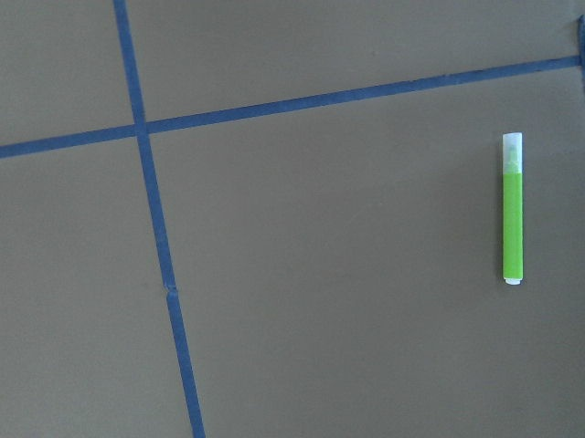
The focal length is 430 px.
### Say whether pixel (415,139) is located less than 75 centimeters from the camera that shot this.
yes

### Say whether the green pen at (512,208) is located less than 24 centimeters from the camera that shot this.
no

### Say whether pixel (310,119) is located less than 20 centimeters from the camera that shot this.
no

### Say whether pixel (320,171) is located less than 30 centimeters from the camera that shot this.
no

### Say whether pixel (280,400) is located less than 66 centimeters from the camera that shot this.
yes

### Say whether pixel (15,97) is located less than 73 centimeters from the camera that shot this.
yes

